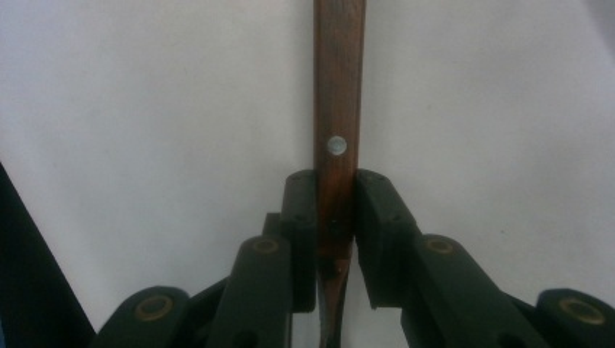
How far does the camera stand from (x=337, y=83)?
82 mm

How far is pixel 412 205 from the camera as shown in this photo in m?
0.118

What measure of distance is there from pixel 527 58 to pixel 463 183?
0.168 feet

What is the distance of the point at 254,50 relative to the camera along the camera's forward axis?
4.64 inches

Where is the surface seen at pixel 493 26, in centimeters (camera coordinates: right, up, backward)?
(6.8, 5.4, -11.5)

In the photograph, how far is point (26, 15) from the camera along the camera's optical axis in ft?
0.394

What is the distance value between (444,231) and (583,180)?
0.054m

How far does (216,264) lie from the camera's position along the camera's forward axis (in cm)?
12.1

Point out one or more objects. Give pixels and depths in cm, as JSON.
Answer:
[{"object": "brown wooden handle", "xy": [337, 102], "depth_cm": 8.3}]

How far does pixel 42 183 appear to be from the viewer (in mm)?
122

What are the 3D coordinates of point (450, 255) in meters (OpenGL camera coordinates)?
(0.029, -0.017, -0.064)

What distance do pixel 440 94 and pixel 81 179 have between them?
0.140 metres

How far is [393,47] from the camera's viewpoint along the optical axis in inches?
4.57

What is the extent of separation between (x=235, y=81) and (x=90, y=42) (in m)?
0.058

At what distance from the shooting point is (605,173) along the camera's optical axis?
0.377 feet

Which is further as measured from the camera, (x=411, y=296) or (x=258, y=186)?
(x=258, y=186)

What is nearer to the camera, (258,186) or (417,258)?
(417,258)
